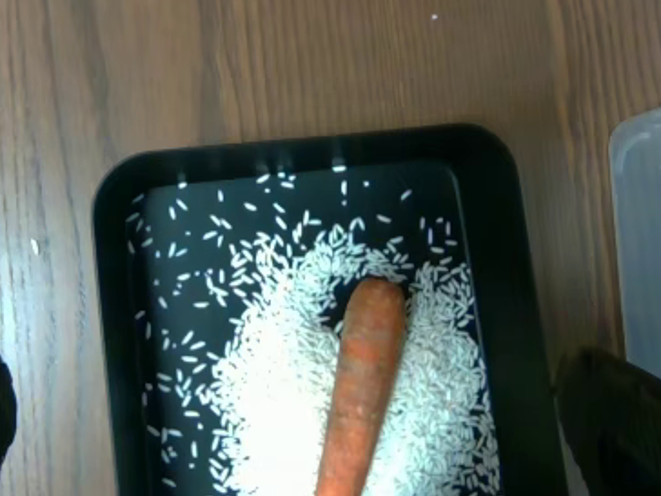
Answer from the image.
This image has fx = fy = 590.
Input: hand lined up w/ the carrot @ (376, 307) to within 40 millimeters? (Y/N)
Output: N
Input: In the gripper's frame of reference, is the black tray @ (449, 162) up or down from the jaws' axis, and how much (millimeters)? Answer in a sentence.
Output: It's 55 millimeters down in the gripper's frame.
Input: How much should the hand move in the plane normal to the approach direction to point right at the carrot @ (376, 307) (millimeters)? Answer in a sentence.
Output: It's 43 millimeters right and 98 millimeters down in the gripper's frame.
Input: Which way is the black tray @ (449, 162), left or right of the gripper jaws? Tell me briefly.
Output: Right, I think.
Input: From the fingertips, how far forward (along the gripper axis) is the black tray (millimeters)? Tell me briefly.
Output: About 201 millimeters, forward only.
